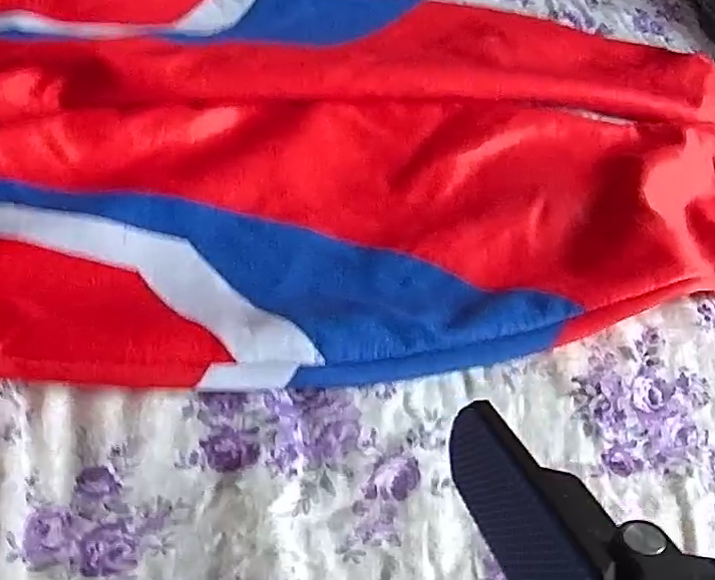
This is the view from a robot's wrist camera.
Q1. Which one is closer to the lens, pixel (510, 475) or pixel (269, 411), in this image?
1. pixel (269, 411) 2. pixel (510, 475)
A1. 2

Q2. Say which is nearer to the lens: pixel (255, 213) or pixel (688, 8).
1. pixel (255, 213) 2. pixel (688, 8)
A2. 1

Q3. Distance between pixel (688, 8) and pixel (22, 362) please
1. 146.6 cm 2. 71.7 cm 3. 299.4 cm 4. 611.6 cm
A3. 2

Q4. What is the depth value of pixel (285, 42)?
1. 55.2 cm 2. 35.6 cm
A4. 2

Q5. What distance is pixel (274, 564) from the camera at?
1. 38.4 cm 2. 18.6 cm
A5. 2

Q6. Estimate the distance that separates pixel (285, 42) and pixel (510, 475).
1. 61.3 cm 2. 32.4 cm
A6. 2

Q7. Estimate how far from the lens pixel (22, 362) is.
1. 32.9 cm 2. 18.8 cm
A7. 2

